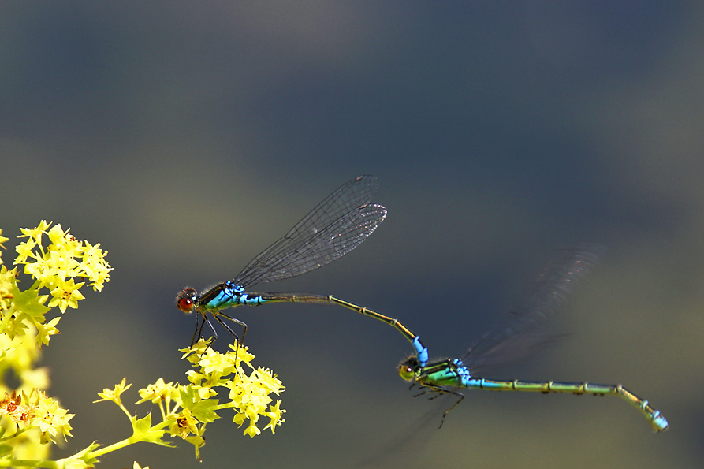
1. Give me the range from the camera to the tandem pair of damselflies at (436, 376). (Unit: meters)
0.122 m from the camera.
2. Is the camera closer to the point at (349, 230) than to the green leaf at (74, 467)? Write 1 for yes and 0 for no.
0
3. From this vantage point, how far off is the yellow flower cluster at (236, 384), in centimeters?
10.5 cm from the camera.
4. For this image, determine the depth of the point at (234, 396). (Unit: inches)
The point at (234, 396) sits about 4.1 in away.
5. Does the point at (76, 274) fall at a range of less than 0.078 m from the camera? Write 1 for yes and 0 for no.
0
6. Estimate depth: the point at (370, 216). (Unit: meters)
About 0.148 m.
